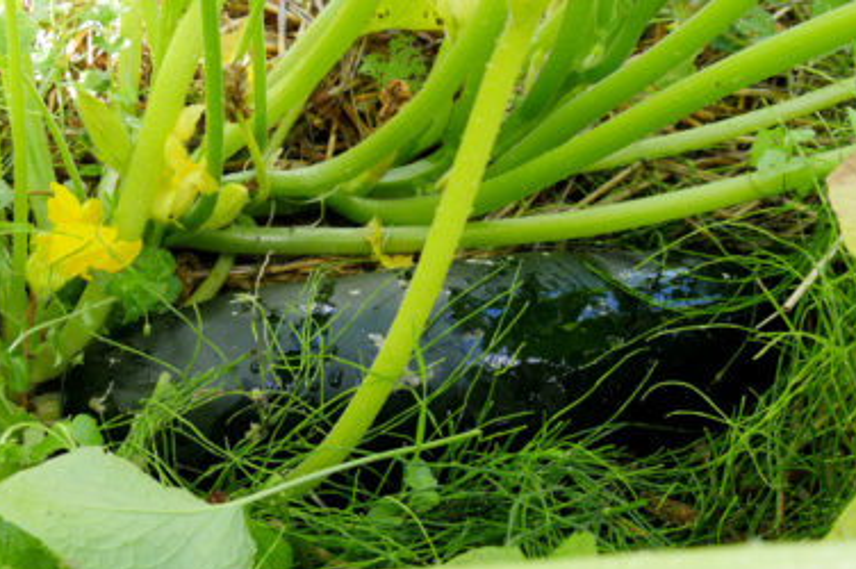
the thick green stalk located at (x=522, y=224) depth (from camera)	106.2cm
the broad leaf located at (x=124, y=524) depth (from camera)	78.3cm
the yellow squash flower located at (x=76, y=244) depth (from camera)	98.6cm
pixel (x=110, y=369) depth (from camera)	102.0cm
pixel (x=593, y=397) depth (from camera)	104.3cm
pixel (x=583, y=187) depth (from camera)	119.0cm
